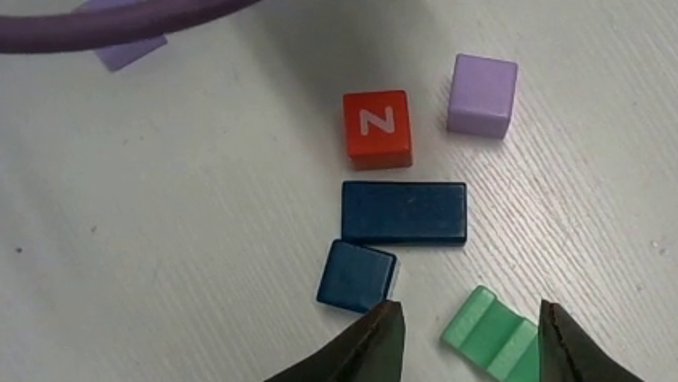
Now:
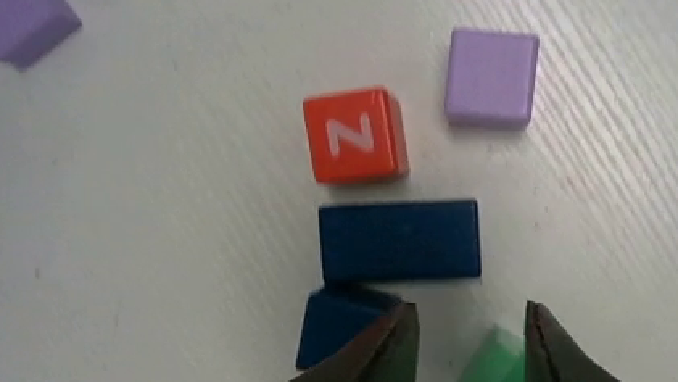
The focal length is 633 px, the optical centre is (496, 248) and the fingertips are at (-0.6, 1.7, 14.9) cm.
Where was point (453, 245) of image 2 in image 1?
[446, 217]
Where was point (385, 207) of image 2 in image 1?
[395, 184]
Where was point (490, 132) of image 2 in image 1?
[476, 138]
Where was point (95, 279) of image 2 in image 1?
[144, 235]
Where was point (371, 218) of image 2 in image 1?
[383, 191]
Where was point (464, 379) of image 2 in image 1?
[449, 329]
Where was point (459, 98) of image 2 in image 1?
[459, 102]
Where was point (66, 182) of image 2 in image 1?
[132, 158]
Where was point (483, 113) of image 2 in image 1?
[477, 113]
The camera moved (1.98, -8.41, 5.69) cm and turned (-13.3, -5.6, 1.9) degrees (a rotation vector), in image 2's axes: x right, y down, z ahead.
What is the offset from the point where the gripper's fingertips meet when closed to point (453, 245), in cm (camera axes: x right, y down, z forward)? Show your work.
Same point in image 1: (446, 217)
Lens distortion: small
With the camera's turn undone = (446, 217) rotated by (13.3, 5.6, -1.9) degrees = (504, 66)
Parallax in y = 66 - 245 = -179 px
Pixels from centre = 66 - 248 = -182 px
Depth = (focal length · move down - pixels from centre · move ahead) / parallax = (633 · (-8.41) - (-182) · 5.69) / (-179) = (-5323.53 - (-1035.58)) / (-179) = -4287.95 / (-179) = 24.0 cm
Right of the camera = (x - centre x) · depth / focal length = (453 - 496) · 24.0 / 633 = -1.6 cm
Down from the camera = (y - centre y) · depth / focal length = (245 - 248) · 24.0 / 633 = -0.1 cm
Offset = (right, down, depth) - fingertips = (-1.6, -0.1, 24.0) - (-0.6, 1.7, 14.9) = (-1.0, -1.8, 9.1) cm
Between the fingers? no
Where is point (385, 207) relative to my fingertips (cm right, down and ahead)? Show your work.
Same point in image 1: (395, 184)
Lens distortion: small
With the camera's turn undone = (395, 184) rotated by (13.3, 5.6, -1.9) degrees = (450, 33)
Parallax in y = 33 - 207 = -174 px
Pixels from centre = 33 - 248 = -215 px
Depth = (focal length · move down - pixels from centre · move ahead) / parallax = (633 · (-8.41) - (-215) · 5.69) / (-174) = (-5323.53 - (-1223.35)) / (-174) = -4100.18 / (-174) = 23.6 cm
Right of the camera = (x - centre x) · depth / focal length = (385 - 496) · 23.6 / 633 = -4.1 cm
Down from the camera = (y - centre y) · depth / focal length = (207 - 248) · 23.6 / 633 = -1.5 cm
Offset = (right, down, depth) - fingertips = (-4.1, -1.5, 23.6) - (-0.6, 1.7, 14.9) = (-3.5, -3.2, 8.7) cm
Between the fingers? no
